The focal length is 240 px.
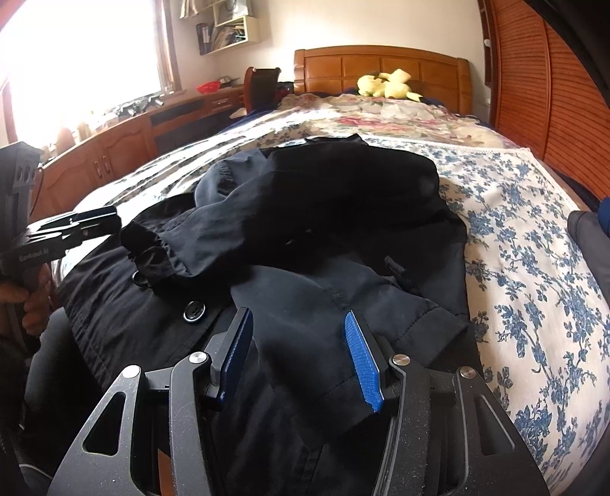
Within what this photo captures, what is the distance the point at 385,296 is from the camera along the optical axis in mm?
140

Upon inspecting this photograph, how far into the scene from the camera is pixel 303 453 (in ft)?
0.323

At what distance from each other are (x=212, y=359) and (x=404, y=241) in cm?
21.4

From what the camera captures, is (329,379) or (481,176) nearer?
(329,379)

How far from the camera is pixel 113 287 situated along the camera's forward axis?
213 millimetres

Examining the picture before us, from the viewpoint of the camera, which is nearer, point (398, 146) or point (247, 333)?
point (247, 333)

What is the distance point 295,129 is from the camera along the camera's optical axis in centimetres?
67.6

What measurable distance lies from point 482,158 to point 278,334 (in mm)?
695

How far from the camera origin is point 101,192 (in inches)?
21.29

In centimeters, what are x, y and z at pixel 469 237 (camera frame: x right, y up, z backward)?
(22.3, 2.0, -24.9)

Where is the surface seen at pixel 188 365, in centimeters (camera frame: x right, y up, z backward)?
(-3.9, -3.9, -6.9)

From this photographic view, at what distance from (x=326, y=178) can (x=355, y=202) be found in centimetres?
5.0

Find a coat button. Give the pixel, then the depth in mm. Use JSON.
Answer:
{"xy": [195, 311], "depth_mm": 185}

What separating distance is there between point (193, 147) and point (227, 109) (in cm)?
108.7

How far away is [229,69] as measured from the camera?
5.757 feet

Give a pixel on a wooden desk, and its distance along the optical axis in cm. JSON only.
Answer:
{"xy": [114, 149], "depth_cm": 86.5}

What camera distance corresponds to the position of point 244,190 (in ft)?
0.648

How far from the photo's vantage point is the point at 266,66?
166.6cm

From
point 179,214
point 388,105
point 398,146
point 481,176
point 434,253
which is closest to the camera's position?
point 434,253
